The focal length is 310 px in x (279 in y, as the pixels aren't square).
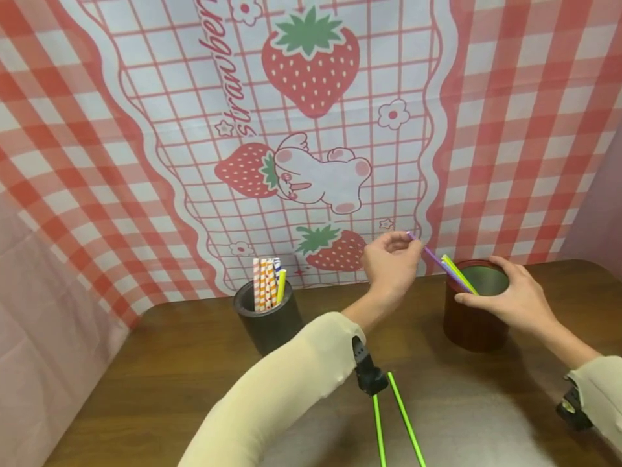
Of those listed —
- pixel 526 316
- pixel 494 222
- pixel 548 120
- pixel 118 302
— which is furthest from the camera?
pixel 118 302

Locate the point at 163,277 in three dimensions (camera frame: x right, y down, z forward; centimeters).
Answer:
(-32.6, 10.7, 70.7)

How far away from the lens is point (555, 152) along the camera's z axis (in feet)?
1.640

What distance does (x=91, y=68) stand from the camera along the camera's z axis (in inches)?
16.55

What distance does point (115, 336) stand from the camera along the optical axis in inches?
25.94

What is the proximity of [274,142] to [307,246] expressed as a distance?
24.3 cm

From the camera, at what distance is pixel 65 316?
0.536 m

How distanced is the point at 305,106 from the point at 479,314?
1.488 ft

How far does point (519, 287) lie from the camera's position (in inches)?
16.59

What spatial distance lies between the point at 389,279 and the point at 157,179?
415 mm

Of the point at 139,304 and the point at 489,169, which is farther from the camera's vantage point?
the point at 139,304

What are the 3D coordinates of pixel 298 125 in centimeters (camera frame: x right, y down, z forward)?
(-1.8, -17.3, 45.8)

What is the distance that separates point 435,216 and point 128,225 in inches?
22.72

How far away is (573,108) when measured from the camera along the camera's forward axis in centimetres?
45.6

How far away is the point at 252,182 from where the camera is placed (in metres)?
0.535

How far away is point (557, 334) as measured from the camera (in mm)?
369

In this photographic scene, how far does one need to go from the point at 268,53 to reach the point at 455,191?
1.245ft

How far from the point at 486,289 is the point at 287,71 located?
0.462 m

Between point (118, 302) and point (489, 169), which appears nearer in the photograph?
point (489, 169)

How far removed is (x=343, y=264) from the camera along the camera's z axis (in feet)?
2.173

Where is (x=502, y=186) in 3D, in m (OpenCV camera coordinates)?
(0.338, -0.091, 0.543)

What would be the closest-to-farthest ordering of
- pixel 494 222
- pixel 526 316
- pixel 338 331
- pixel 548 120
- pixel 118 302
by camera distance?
pixel 338 331
pixel 526 316
pixel 548 120
pixel 494 222
pixel 118 302

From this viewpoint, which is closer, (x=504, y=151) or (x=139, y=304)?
(x=504, y=151)
